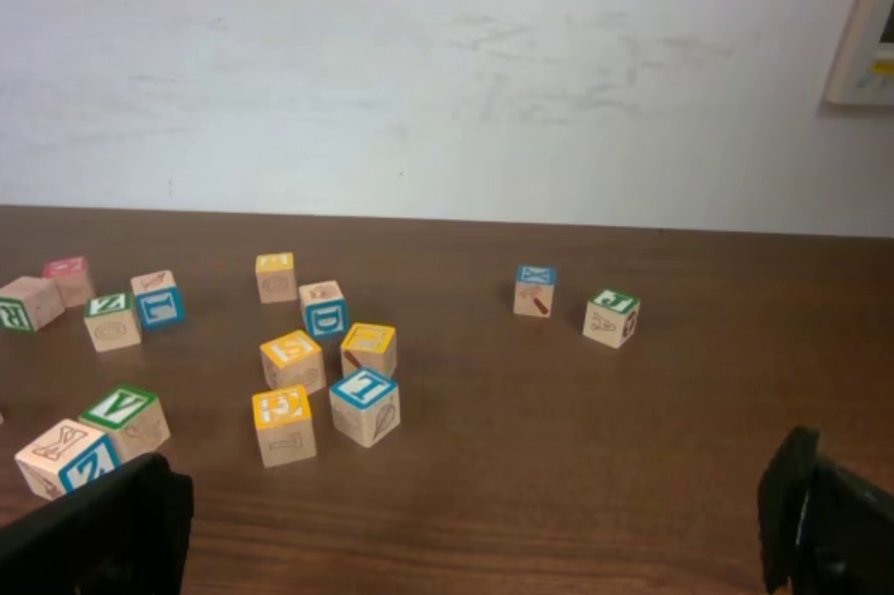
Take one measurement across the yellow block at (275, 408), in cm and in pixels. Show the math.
Physical span: about 3.0 cm
Opposite edges: (254, 413), (307, 401)
Span in pixels = sqrt((307 - 254)^2 + (413 - 401)^2) = 54 px
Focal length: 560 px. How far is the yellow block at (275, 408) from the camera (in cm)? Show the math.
Distance = focal length * physical span / span in pixels = 560 * 3.0 / 54 = 31.1 cm
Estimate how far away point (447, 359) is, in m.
0.409
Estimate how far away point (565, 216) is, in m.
0.623
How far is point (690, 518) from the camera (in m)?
0.292
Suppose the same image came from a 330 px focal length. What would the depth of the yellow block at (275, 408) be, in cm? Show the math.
Distance = focal length * physical span / span in pixels = 330 * 3.0 / 54 = 18.3 cm
